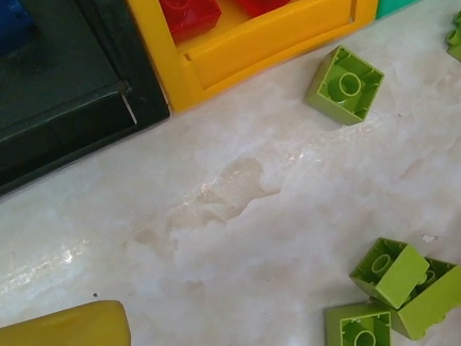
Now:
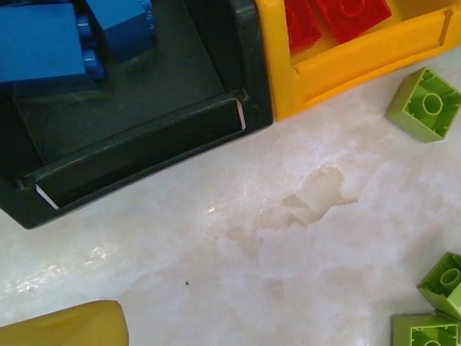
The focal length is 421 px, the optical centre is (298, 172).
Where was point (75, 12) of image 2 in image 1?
out of view
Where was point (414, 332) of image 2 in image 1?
[345, 324]
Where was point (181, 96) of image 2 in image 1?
[71, 92]
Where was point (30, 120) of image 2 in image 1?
out of view
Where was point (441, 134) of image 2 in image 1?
[361, 116]
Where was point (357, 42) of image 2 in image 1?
[255, 21]
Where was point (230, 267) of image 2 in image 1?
[143, 273]
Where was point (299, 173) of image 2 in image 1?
[213, 166]
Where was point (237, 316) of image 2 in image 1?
[155, 324]
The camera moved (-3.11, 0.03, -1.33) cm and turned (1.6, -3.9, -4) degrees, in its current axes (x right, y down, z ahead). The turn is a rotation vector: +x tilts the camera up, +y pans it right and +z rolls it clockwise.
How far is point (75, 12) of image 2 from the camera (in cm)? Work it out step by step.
Match in image 1: out of view, so can't triangulate
Estimated depth ≈ 18.5 cm
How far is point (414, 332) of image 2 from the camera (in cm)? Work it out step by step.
Match in image 1: (345, 324)
Lens distortion: small
With the camera's turn undone = (345, 324) rotated by (-1.6, 3.9, 4) degrees = (364, 343)
Shift in x = 364 − 414 = -50 px
Pixels from centre = 364 − 298 = 66 px
Depth = (focal length × move right − pixels from centre × move ahead) ÷ shift = (421 × (-3.11) − 66 × (-1.33)) ÷ (-50) = (-1309.31 − (-87.78)) ÷ (-50) = -1221.53 ÷ (-50) = 24.4 cm
